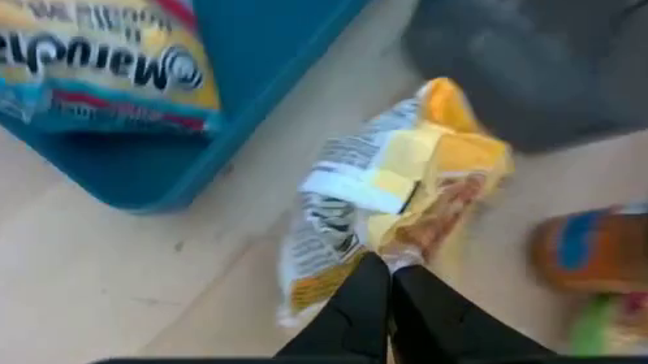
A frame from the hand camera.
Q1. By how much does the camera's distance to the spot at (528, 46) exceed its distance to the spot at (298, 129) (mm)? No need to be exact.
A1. 49

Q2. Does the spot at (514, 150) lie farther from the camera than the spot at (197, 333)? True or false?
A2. true

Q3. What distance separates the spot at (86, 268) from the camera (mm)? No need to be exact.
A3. 213

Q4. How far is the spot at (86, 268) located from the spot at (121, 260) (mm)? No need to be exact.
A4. 16

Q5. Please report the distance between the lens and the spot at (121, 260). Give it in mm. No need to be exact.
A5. 217

